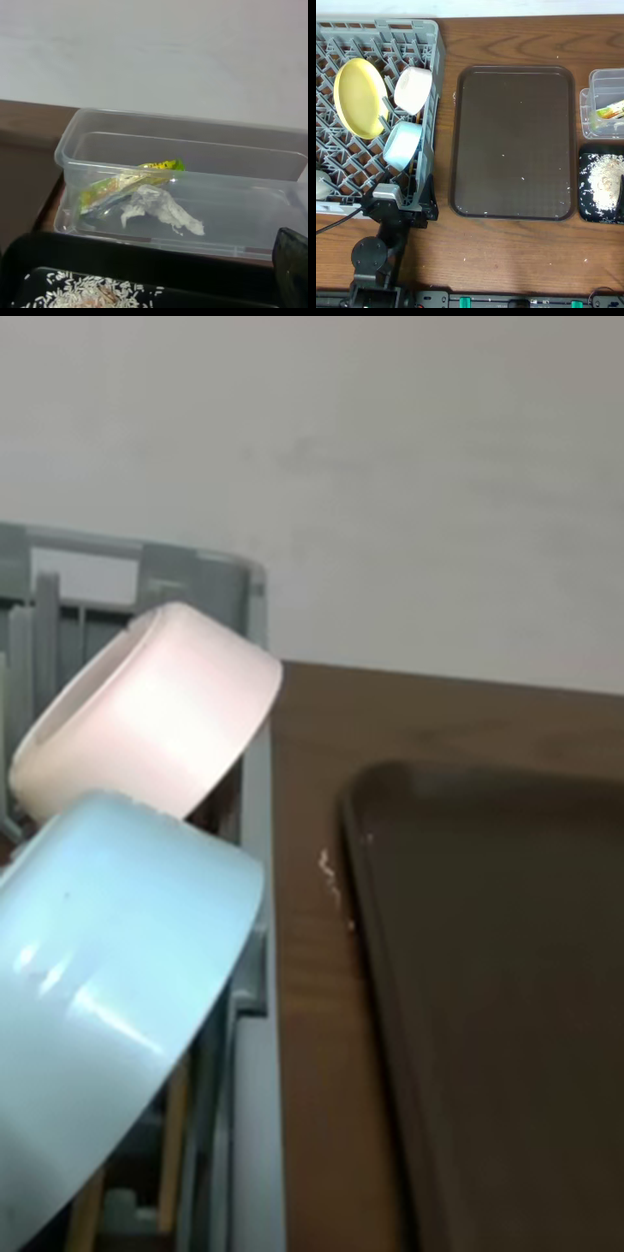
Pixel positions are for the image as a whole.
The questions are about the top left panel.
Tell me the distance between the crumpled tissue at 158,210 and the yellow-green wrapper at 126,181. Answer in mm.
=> Looks like 49mm.
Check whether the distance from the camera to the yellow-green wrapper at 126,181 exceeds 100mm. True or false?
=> true
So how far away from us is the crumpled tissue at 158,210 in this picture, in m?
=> The crumpled tissue at 158,210 sits about 0.297m away.
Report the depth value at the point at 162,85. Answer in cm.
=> The depth is 57.5cm.
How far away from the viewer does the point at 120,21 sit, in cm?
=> I'd estimate 51.3cm.
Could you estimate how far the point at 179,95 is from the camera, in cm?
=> The point at 179,95 sits about 58.7cm away.
